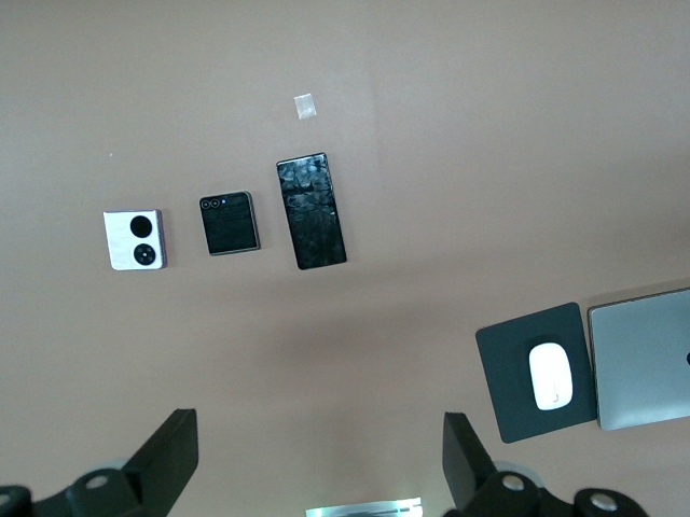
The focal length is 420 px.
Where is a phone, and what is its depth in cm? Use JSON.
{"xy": [305, 177], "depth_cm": 58.3}
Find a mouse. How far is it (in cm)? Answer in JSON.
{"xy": [550, 365], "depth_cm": 62.8}
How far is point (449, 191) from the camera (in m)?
0.59
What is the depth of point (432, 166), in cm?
58.5
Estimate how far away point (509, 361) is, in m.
0.64
